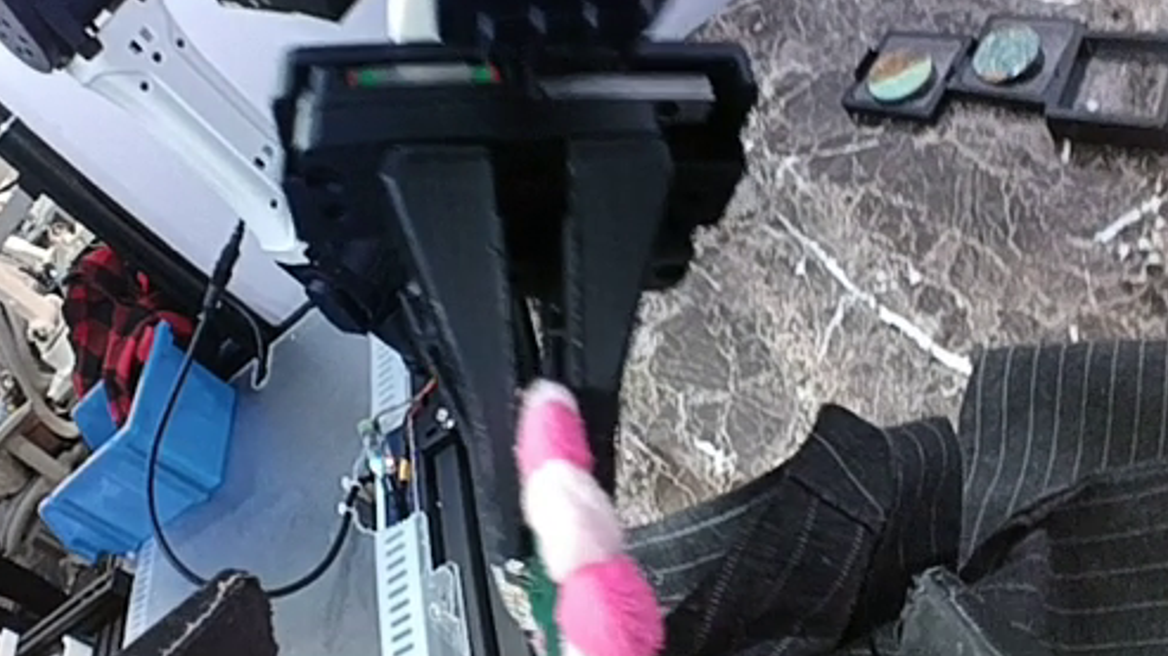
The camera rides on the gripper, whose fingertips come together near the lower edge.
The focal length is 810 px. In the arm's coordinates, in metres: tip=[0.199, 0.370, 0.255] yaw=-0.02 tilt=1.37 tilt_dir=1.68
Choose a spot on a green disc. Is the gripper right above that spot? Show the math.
Green disc: at (1005, 58)
Going straight down, the gripper lands at: (642, 653)
Error right in the image ≈ 0.147 m
Error up in the image ≈ 0.343 m
Image right, in the arm's axes = (cos(yaw), sin(yaw)) = (cos(-0.02), sin(-0.02)) = (1.000, -0.020)
Image up, in the arm's axes = (-sin(yaw), cos(yaw)) = (0.020, 1.000)
Move = error right × image right + error up × image up = 0.147 × (1.000, -0.020) + 0.343 × (0.020, 1.000) = (0.154, 0.340) m
Target = tip + move = (0.199, 0.370) + (0.154, 0.340) = (0.353, 0.710) m
Length of the move = √(0.154² + 0.340²) = 0.373 m
Lined up (within 0.02 m)? 0.373 ≥ 0.02, so no
